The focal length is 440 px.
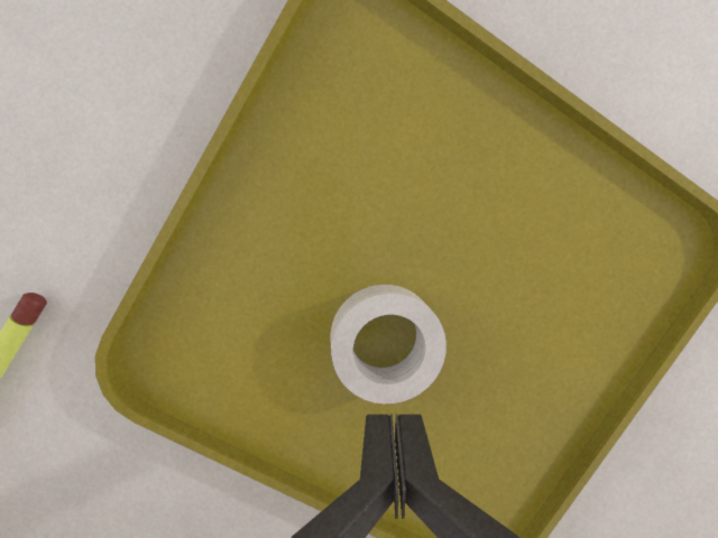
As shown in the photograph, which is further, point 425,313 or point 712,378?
point 712,378

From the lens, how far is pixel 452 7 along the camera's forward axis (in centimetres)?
17.7

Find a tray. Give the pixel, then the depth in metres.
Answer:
(438, 214), 0.202 metres

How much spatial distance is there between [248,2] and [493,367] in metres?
0.197

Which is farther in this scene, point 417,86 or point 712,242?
point 712,242

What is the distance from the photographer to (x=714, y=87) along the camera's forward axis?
0.676ft

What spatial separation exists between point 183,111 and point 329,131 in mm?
62

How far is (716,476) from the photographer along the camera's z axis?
0.802 ft

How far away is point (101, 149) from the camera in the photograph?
18.7 cm

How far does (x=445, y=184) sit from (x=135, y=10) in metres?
0.148

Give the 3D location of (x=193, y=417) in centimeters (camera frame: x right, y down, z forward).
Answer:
(-7.8, 7.0, 20.8)

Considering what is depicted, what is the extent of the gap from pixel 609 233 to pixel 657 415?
0.345ft

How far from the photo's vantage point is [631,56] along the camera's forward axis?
0.200 meters

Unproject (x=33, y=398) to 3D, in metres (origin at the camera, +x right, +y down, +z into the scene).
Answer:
(-0.150, 0.060, 0.203)

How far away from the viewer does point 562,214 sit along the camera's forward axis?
0.207m

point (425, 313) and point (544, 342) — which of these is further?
point (544, 342)

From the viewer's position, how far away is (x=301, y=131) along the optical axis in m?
0.190

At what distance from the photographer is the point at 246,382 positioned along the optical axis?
8.17 inches
